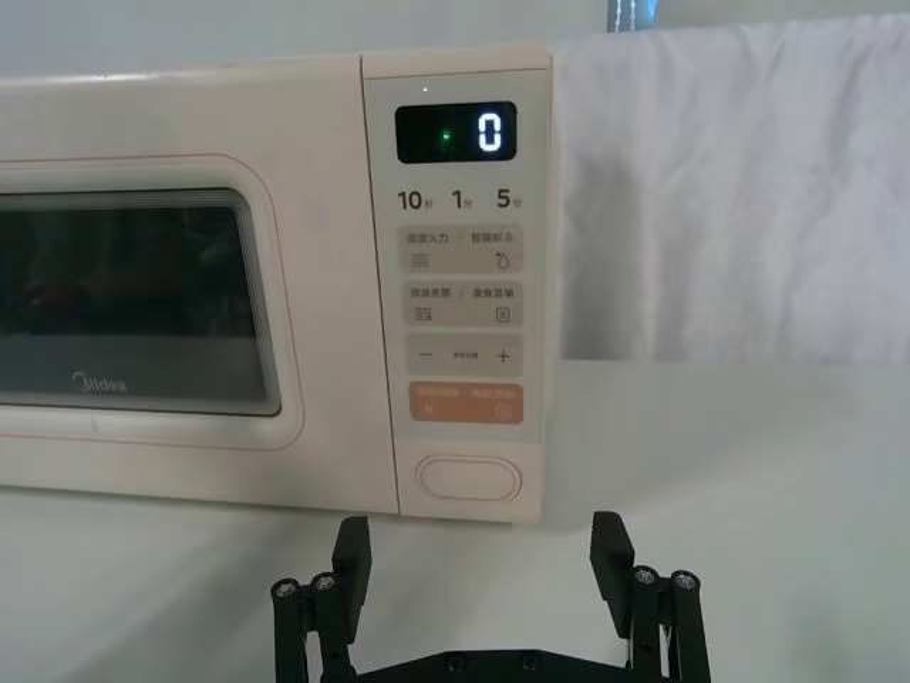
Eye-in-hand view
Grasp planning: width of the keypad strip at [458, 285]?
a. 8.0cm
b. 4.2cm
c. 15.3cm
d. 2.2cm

d. 2.2cm

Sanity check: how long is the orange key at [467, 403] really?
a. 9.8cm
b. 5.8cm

b. 5.8cm

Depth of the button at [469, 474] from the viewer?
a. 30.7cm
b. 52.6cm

a. 30.7cm

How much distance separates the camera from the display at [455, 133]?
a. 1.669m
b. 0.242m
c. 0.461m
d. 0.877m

b. 0.242m

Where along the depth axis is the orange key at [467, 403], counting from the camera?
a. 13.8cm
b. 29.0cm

b. 29.0cm

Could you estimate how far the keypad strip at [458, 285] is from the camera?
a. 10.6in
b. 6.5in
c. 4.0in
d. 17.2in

a. 10.6in

